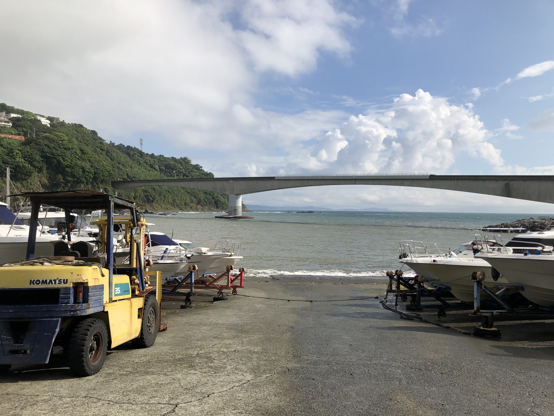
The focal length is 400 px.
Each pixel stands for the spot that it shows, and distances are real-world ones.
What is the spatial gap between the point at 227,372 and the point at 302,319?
4.60 metres

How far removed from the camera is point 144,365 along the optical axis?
6.06 meters

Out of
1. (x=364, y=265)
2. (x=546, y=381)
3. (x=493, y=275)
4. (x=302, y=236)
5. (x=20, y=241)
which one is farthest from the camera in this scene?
(x=302, y=236)

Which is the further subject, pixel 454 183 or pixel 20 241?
pixel 454 183

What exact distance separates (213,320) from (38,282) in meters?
5.45

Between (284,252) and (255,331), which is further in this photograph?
(284,252)

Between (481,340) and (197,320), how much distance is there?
256 inches

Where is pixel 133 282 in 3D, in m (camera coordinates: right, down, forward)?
(-2.60, 1.35, 7.19)

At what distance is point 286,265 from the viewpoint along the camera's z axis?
2445cm

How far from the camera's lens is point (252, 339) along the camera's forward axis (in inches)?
309

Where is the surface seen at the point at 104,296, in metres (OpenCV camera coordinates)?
(-2.43, 1.25, 5.57)

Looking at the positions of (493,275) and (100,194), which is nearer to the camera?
(100,194)

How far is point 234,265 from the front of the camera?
2242cm

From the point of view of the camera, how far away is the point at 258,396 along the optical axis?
194 inches

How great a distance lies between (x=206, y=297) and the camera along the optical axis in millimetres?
13797

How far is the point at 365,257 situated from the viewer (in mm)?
28719

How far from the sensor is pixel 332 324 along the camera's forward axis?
9.57 m

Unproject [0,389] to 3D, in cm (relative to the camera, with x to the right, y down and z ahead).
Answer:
(-344, 226, 493)

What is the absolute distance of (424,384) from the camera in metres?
5.48

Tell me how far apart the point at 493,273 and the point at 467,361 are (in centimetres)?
461

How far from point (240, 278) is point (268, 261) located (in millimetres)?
11139

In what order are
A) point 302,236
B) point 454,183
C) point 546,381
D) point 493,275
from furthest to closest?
point 454,183 → point 302,236 → point 493,275 → point 546,381

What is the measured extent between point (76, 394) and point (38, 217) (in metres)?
3.54
